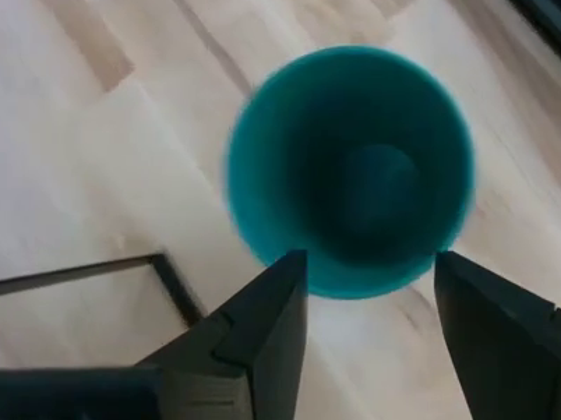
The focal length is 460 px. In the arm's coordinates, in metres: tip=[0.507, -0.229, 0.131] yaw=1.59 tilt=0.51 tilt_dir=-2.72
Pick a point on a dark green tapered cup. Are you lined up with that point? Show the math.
Dark green tapered cup: pixel (349, 154)
Where the gripper would land: (396, 262)
Offset right in the picture ≈ -0.032 m
Offset up in the picture ≈ 0.052 m
Picture right, in the arm's axes = (cos(yaw), sin(yaw)) = (cos(1.59), sin(1.59)) = (-0.019, 1.000)
Picture up, in the arm's axes = (-sin(yaw), cos(yaw)) = (-1.000, -0.019)
Move = offset right · picture right + offset up · picture up = -0.032 · (-0.019, 1.000) + 0.052 · (-1.000, -0.019) = (-0.051, -0.033) m
Target = tip + move = (0.507, -0.229) + (-0.051, -0.033) = (0.456, -0.262) m
Length of the move = √((-0.051)² + (-0.033)²) = 0.061 m
Lined up (within 0.02 m)? 0.061 ≥ 0.02, so no
